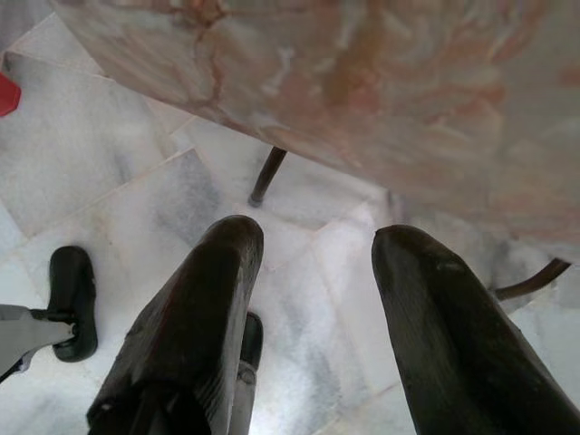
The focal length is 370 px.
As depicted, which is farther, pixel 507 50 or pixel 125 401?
pixel 507 50

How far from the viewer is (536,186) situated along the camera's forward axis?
279 mm

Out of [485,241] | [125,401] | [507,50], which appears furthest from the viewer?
[485,241]

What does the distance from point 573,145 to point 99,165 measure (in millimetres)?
688

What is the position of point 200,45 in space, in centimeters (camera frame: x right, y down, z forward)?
(-6.5, -12.6, 26.8)

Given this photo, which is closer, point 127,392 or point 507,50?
point 127,392

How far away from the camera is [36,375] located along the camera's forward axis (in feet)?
2.101

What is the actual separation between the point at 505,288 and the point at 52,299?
2.565ft

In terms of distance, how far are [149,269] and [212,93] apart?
42.0 cm

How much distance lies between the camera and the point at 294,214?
67.9 centimetres

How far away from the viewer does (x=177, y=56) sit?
29.8cm

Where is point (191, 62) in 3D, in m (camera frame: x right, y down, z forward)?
(-0.080, -0.126, 0.300)

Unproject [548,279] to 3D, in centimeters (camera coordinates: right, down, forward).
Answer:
(39.5, 9.6, 55.0)

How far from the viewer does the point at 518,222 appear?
1.200 feet

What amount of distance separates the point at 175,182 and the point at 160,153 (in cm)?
6.1

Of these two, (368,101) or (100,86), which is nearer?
(368,101)

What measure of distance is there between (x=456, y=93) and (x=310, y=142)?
0.178 metres

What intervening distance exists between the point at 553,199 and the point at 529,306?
50.2 centimetres

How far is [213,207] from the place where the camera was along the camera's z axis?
67.2 cm

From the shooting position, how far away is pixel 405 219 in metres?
0.686

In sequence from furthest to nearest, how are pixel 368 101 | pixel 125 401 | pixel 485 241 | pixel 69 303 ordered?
pixel 485 241 → pixel 69 303 → pixel 368 101 → pixel 125 401

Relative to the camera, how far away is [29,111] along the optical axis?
670mm

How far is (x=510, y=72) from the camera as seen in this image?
0.180 metres
